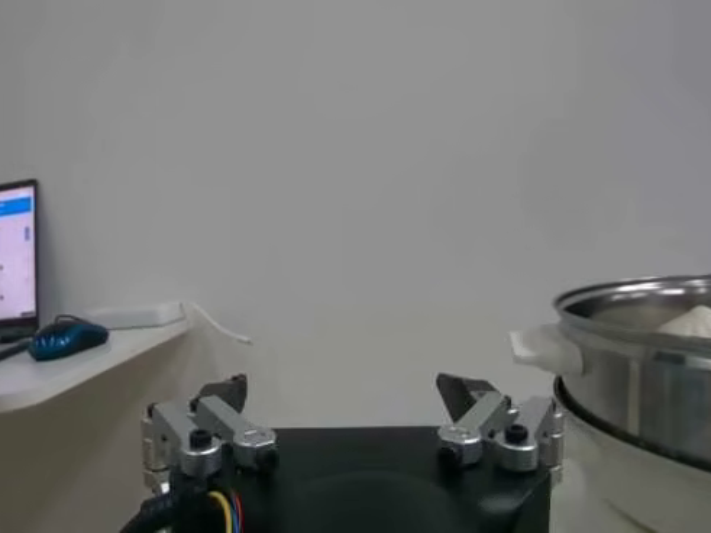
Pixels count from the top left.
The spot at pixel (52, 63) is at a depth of 28.7 inches.
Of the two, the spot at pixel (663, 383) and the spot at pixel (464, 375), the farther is the spot at pixel (464, 375).
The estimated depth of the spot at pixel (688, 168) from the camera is 25.4 inches.
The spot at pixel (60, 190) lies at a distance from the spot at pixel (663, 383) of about 32.5 inches.
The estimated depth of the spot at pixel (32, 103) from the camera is 29.0 inches.
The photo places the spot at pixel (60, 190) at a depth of 29.2 inches.
